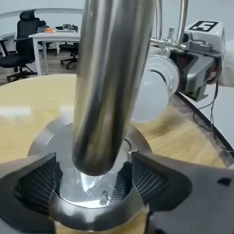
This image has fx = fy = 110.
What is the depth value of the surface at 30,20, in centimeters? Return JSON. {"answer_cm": 90.2}
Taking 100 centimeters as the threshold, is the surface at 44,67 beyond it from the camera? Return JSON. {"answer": true}
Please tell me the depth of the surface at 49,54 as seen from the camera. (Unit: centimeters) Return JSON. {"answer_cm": 258.0}
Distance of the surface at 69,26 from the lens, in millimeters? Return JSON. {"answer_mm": 2308}
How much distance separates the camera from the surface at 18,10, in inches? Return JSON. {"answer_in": 57.2}
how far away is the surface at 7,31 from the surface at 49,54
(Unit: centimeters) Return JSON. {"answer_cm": 187.6}
